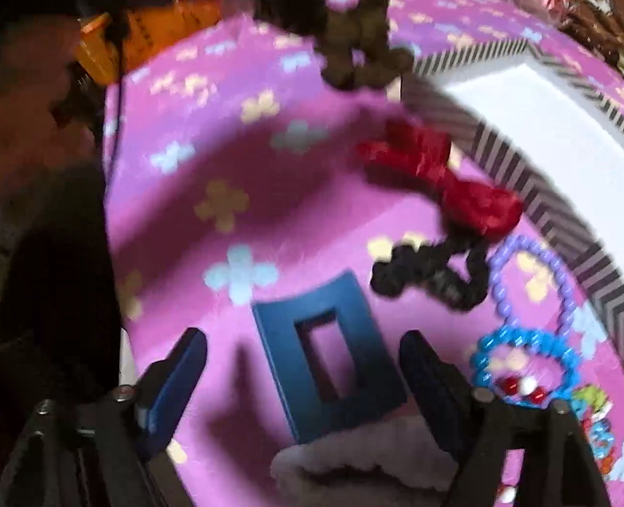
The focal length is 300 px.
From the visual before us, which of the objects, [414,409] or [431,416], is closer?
[431,416]

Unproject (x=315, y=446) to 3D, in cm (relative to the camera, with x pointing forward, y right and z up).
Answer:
(8.8, 0.2, -6.8)

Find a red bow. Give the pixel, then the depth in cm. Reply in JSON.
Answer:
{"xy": [460, 183], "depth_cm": 14.4}

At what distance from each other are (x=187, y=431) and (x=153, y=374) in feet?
0.269

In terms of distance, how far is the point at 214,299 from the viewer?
0.162 meters

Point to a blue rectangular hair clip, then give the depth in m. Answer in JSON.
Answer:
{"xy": [362, 396], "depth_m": 0.117}

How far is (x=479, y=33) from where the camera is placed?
291 millimetres

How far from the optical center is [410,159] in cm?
15.5

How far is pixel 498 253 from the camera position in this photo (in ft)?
0.477

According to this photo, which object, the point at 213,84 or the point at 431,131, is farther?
the point at 213,84

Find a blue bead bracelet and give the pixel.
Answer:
[479, 358]

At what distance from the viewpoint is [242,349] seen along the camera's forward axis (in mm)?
148

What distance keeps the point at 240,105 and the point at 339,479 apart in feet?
0.929

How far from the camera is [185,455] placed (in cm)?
12.2

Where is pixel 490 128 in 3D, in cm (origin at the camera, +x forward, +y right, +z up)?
(14.7, 10.9, 7.6)

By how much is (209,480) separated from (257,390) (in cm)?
6.0

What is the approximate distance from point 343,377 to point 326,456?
0.169 ft

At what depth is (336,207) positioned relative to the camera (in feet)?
0.590

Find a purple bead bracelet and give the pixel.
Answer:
[503, 261]

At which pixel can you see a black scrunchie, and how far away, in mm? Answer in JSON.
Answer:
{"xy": [411, 271], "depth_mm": 141}

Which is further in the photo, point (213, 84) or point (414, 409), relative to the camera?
point (213, 84)

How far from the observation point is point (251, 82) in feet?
0.867
